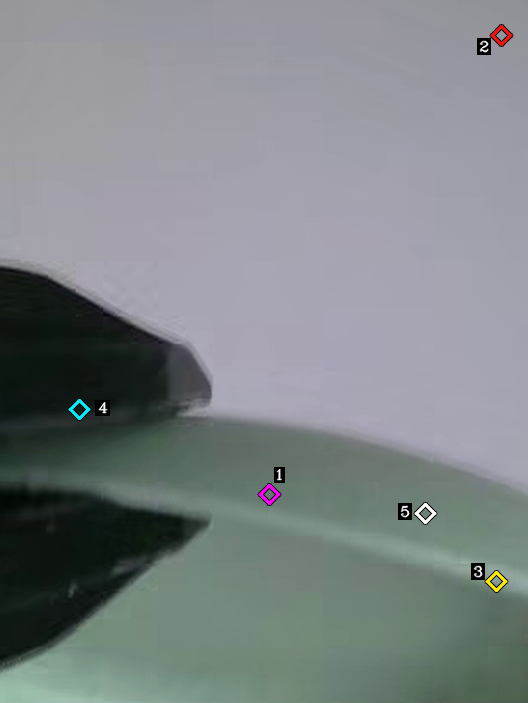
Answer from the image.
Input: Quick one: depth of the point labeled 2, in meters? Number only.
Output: 0.811
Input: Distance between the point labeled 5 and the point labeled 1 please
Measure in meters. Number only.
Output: 0.016
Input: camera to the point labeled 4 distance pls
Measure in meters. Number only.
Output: 0.062
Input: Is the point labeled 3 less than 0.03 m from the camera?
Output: No
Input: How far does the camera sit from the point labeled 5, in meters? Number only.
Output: 0.067
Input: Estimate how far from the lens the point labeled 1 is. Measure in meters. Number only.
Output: 0.065
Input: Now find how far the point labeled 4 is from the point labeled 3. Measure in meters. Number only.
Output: 0.043
